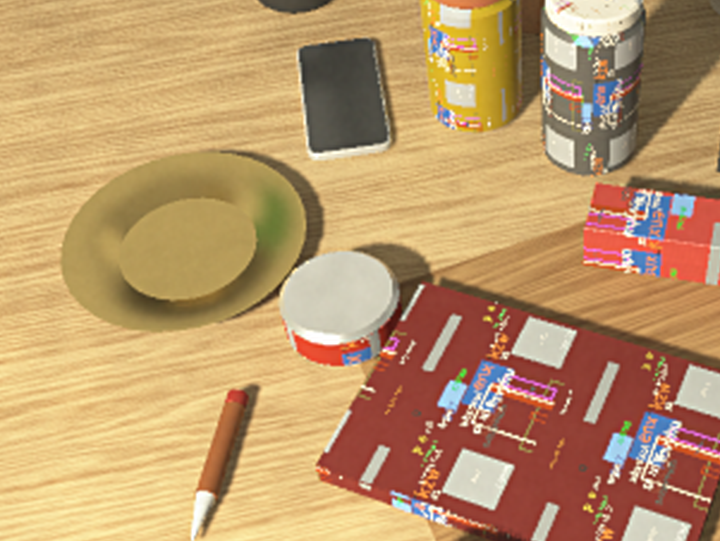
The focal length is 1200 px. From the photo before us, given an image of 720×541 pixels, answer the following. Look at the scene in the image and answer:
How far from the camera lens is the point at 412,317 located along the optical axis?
85.7 cm

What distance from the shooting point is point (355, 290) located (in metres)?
0.856

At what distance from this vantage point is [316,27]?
111.5cm

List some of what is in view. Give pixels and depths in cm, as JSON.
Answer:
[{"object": "book", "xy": [541, 439], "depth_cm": 77.6}, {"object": "can", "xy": [340, 307], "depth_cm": 84.8}]

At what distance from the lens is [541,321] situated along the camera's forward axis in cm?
83.9

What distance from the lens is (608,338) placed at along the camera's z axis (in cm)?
82.3

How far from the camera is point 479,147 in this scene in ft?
3.245

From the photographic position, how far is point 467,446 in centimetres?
78.0

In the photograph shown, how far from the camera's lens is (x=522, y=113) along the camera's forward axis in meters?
1.010
